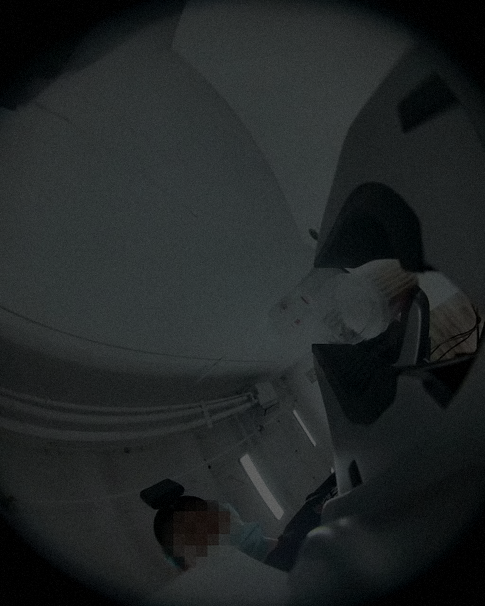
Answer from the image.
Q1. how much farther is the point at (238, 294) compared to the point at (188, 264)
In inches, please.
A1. 13.4 inches.

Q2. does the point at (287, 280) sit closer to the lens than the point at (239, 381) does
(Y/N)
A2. Y.

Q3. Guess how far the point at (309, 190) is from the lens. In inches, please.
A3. 13.5 inches.

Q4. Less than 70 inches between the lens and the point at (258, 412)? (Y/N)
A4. N.

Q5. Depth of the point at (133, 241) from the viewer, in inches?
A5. 20.9 inches.

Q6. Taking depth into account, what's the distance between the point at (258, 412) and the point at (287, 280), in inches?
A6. 116.3 inches.

